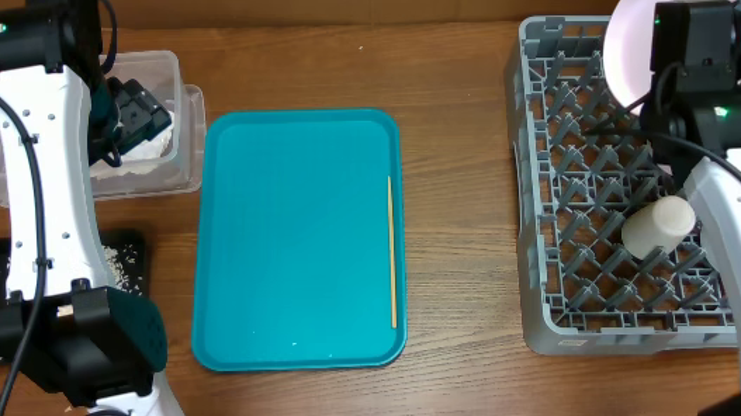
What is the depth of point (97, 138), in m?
0.638
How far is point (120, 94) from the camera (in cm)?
68.1
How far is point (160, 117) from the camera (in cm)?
70.5
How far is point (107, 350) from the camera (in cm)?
48.3
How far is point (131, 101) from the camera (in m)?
0.681
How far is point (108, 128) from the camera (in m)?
0.636
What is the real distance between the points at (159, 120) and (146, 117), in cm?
2.4
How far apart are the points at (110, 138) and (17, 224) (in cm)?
21.1
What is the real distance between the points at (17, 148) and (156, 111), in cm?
24.4
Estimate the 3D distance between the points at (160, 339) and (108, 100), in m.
0.236
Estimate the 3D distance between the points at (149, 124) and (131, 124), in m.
0.018
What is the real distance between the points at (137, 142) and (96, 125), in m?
0.071
